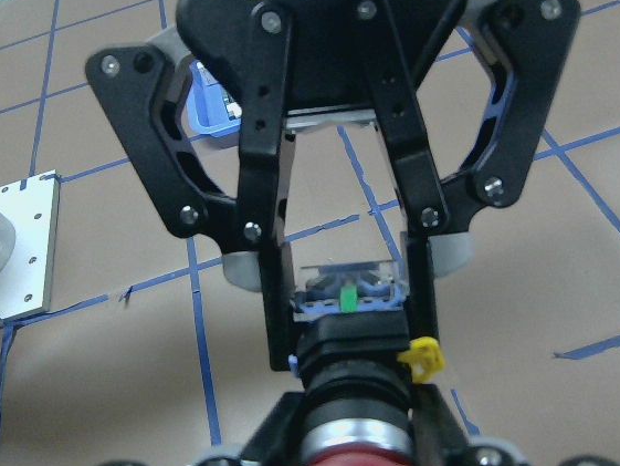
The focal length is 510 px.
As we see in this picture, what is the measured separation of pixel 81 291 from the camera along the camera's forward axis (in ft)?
2.141

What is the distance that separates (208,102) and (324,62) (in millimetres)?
717

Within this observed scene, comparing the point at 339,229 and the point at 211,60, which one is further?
the point at 339,229

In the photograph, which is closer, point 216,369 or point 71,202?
point 216,369

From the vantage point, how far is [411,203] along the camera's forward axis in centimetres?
14.7

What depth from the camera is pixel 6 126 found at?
0.909m

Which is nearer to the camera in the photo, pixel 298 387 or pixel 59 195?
pixel 298 387

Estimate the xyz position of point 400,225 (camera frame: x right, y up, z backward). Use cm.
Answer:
(10.8, 0.9, -61.3)

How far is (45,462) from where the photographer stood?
53.0 centimetres

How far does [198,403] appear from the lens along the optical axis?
21.04 inches

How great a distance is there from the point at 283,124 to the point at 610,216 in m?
0.539

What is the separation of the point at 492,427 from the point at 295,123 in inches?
16.22

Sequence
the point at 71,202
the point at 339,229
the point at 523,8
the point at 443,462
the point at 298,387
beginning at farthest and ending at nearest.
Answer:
1. the point at 71,202
2. the point at 339,229
3. the point at 298,387
4. the point at 523,8
5. the point at 443,462

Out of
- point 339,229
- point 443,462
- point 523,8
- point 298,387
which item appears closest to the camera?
point 443,462

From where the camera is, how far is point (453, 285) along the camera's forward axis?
21.82 inches

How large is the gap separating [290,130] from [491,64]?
6.2 centimetres

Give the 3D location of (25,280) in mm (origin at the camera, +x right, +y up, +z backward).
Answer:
(-366, -61, -669)

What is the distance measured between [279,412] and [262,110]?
0.269 feet

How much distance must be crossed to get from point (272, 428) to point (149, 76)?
10.3cm

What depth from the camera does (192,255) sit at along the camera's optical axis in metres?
0.651

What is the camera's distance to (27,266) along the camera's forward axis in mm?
683

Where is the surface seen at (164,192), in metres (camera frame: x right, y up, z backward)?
(-0.044, 0.012, -0.156)

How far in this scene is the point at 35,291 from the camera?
65.4 centimetres
